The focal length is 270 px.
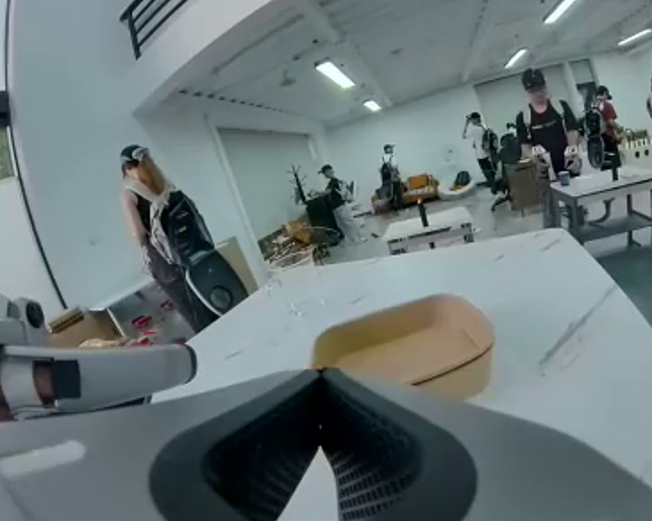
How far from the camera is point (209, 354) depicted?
451 mm

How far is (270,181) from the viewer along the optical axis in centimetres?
453.2

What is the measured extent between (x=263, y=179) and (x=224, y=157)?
938mm

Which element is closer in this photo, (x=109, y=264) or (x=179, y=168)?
(x=109, y=264)

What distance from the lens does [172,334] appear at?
81.47 inches

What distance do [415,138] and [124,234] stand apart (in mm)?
5315

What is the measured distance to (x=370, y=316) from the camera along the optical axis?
316 millimetres

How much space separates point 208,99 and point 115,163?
1837 millimetres

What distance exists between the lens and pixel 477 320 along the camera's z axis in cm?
24.7

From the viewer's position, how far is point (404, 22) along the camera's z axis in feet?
8.632

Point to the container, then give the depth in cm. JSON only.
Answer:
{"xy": [413, 341], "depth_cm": 30.9}

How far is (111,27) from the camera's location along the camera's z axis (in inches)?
75.48

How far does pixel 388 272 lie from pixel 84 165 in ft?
9.230

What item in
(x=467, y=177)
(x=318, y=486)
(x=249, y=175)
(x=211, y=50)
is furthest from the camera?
(x=467, y=177)

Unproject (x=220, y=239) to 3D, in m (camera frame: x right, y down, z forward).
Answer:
(-1.331, -0.250, 3.275)

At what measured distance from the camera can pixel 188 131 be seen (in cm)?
301.5

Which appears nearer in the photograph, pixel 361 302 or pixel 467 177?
pixel 361 302

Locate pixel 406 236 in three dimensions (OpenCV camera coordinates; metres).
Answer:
(0.558, -0.164, 1.827)
